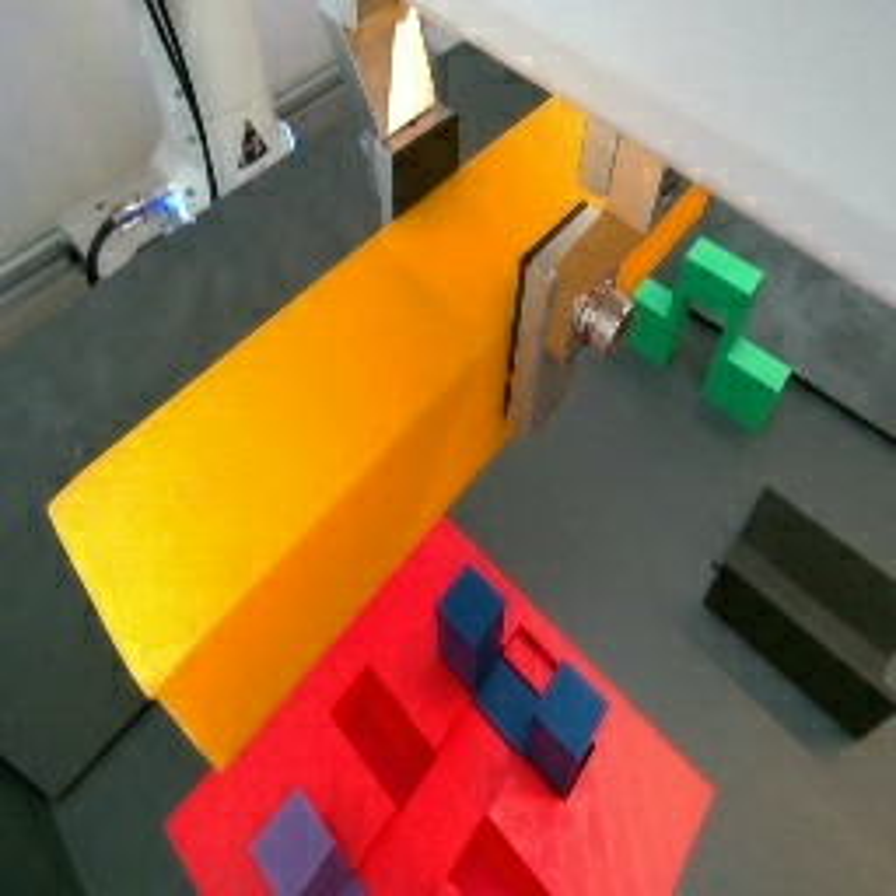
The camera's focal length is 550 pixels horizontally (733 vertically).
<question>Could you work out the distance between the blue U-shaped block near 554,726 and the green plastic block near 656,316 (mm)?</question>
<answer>It comes to 359 mm.</answer>
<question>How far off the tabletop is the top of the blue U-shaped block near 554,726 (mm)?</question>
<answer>It reaches 109 mm.</answer>
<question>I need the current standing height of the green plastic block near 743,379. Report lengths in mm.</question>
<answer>It's 44 mm tall.</answer>
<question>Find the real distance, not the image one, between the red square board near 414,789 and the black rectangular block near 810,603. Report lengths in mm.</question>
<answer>Somewhere around 324 mm.</answer>
